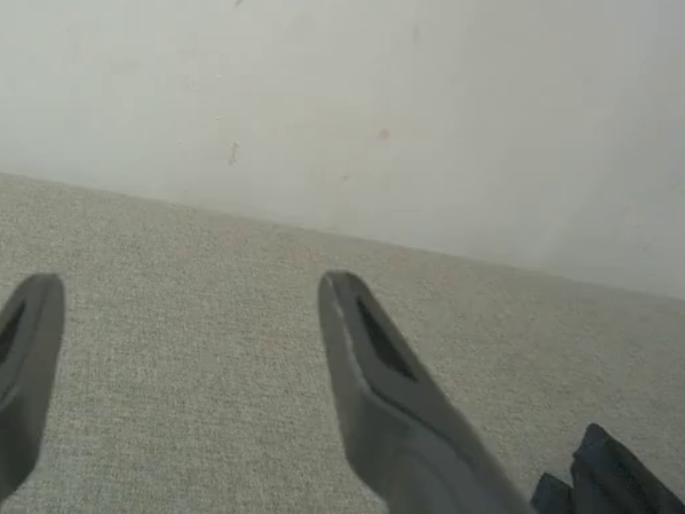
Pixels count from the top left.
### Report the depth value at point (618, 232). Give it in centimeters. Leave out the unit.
71.4

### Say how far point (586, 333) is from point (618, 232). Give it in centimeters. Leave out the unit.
28.5

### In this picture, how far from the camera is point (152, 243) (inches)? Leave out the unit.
14.5

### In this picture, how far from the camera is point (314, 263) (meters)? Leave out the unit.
0.414

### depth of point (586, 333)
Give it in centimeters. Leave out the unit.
46.4

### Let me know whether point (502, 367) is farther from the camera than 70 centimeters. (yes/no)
No

